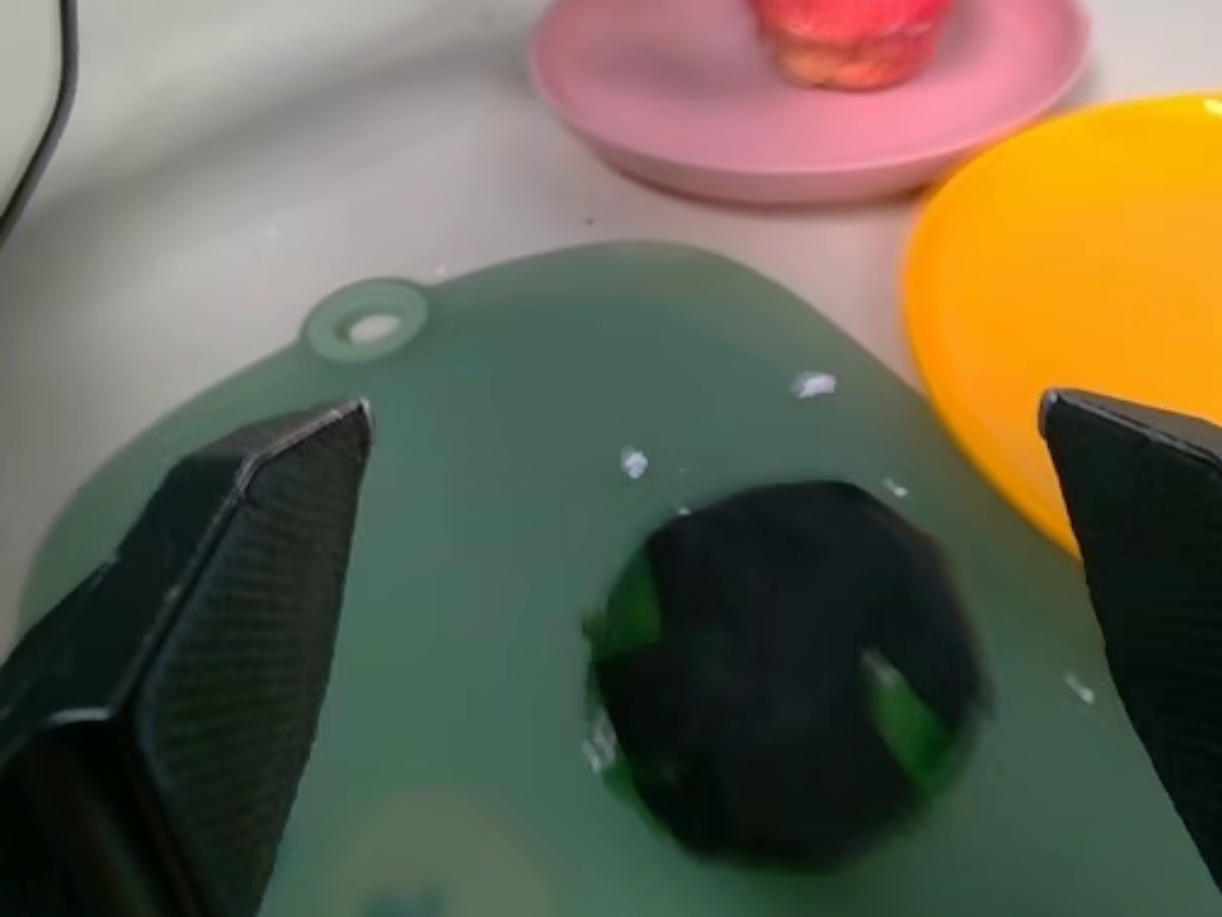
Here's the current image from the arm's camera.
What's the depth of the ball @ (x=794, y=678) in this frame? [millimetres]
Answer:
142 millimeters
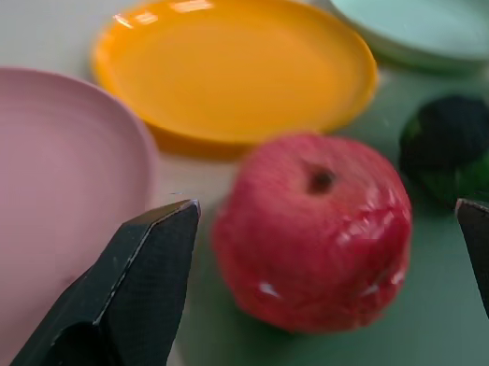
What's the depth of the apple @ (x=312, y=230) in this frame? [millimetres]
Answer:
111 millimeters
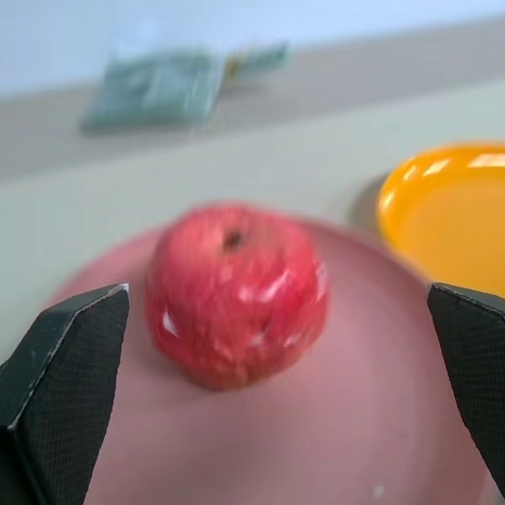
What's the depth of the apple @ (x=237, y=293) in this frame? [millimetres]
Answer:
165 millimeters
